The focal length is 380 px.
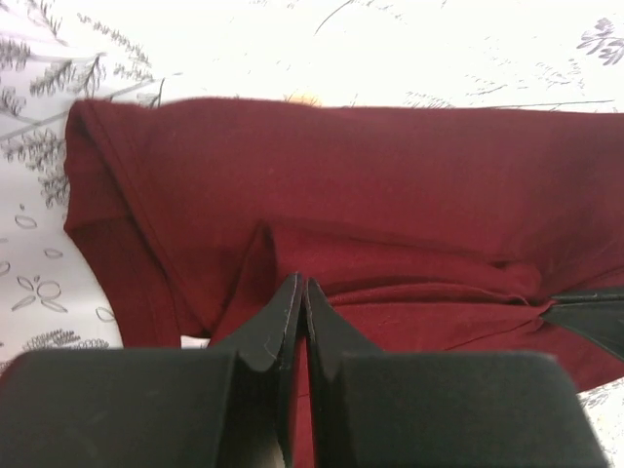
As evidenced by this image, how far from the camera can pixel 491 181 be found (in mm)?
228

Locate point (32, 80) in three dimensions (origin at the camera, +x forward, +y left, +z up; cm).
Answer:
(13.2, 9.5, 5.5)

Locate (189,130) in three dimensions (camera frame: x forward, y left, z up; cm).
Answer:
(15.3, 4.6, 4.3)

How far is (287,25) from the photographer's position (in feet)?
0.52

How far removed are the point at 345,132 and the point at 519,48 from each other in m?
0.12

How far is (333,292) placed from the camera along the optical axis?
19.8 cm

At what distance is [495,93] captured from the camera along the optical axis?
0.698ft

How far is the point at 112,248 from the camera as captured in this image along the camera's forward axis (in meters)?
0.16

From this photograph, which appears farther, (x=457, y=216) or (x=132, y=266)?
(x=457, y=216)

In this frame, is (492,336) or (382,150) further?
(492,336)

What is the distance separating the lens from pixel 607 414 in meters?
0.41

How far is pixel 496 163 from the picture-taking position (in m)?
0.23

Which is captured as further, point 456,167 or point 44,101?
point 456,167

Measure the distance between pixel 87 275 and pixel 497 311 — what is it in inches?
8.83

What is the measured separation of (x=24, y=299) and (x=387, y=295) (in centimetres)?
16.8

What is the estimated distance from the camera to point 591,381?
1.144 ft

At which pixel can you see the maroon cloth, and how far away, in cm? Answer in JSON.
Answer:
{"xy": [390, 175], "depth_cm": 19.8}

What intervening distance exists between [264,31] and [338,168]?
0.07 m
